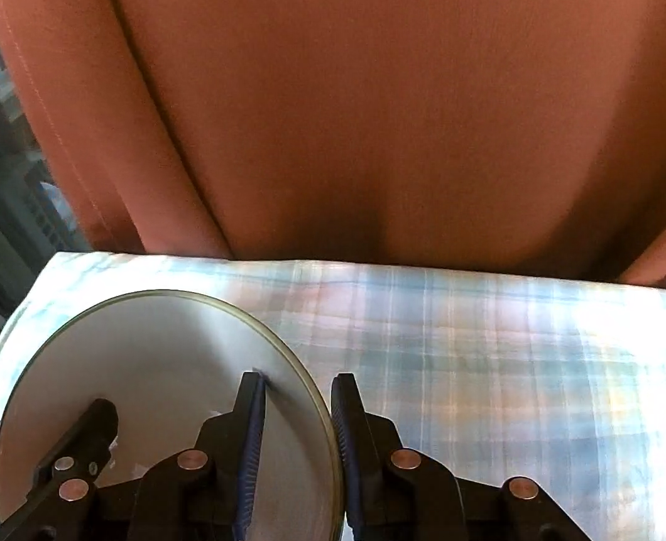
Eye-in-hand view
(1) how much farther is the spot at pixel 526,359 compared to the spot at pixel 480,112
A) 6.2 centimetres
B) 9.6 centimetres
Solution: A
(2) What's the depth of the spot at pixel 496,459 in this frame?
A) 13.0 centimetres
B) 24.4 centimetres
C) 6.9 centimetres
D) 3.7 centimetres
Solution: B
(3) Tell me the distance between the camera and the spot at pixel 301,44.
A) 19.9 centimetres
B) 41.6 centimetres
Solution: A
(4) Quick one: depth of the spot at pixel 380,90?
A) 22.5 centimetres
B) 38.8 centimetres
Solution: A
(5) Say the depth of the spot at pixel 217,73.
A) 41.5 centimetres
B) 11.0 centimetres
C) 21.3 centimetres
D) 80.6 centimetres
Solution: C
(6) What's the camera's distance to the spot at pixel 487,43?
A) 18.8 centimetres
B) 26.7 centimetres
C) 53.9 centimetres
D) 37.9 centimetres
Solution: A
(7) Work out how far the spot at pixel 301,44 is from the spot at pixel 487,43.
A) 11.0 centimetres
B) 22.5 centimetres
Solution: A
